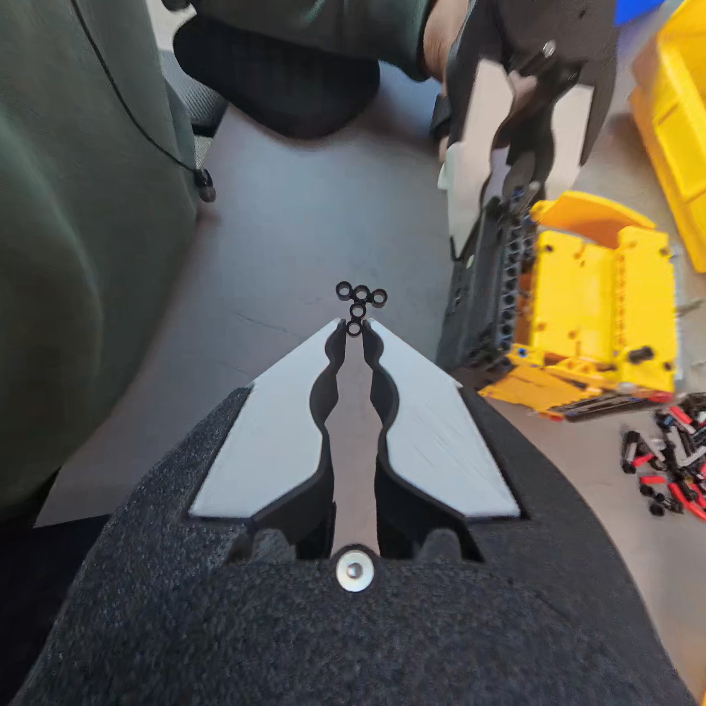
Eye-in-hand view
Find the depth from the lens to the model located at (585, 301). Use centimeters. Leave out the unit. 17.0
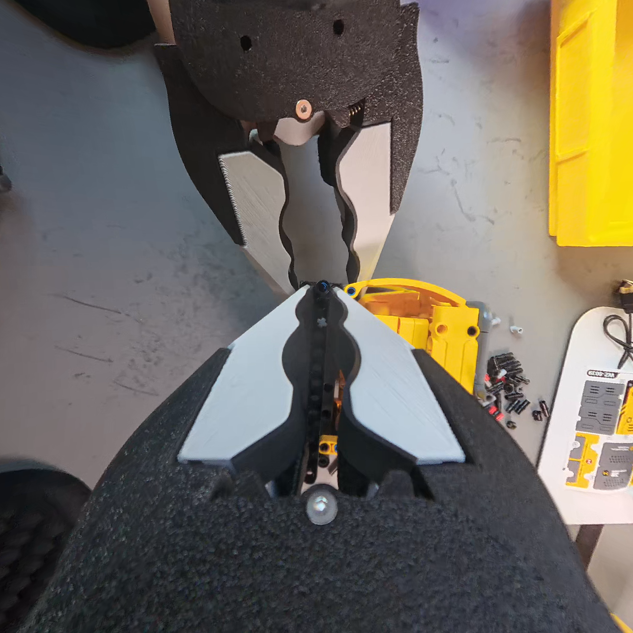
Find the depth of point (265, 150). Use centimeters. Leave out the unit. 12.8
